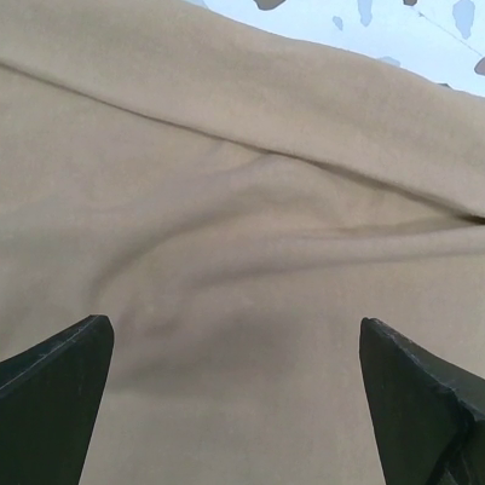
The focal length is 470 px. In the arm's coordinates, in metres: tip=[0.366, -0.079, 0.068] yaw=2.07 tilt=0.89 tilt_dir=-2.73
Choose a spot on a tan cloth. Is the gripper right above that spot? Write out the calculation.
Tan cloth: pixel (90, 144)
Where the gripper would land: (225, 312)
Gap right in the image ≈ -0.058 m
Gap up in the image ≈ 0.071 m
Image right, in the arm's axes = (cos(yaw), sin(yaw)) = (cos(2.07), sin(2.07)) = (-0.479, 0.878)
Image up, in the arm's axes = (-sin(yaw), cos(yaw)) = (-0.878, -0.479)
Move = gap right * image right + gap up * image up = -0.058 * (-0.479, 0.878) + 0.071 * (-0.878, -0.479) = (-0.035, -0.085) m
Goal = tip + move = (0.366, -0.079) + (-0.035, -0.085) = (0.331, -0.164) m
Length of the move = sqrt((-0.035)^2 + (-0.085)^2) = 0.092 m
Lined up (within 0.02 m)? 0.092 >= 0.02, so no
